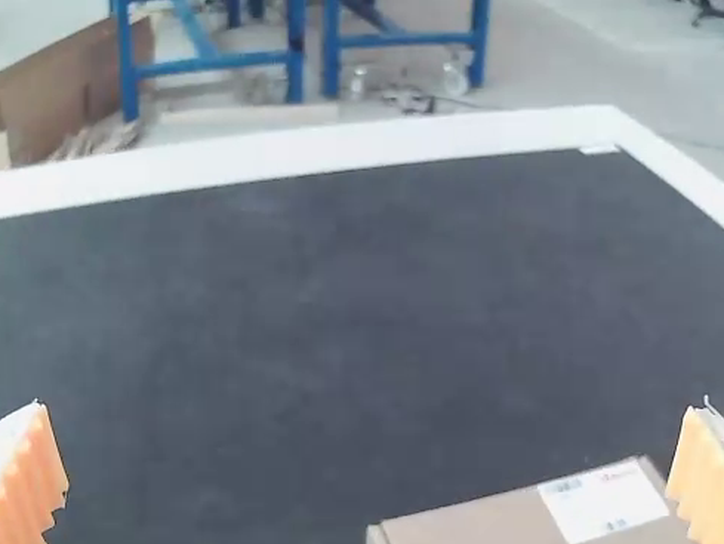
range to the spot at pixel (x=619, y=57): 14 feet
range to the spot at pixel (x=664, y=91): 13 feet
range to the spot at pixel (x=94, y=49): 10 feet
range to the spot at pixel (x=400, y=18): 14 feet
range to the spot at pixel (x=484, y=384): 2 feet
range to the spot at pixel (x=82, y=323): 2 feet
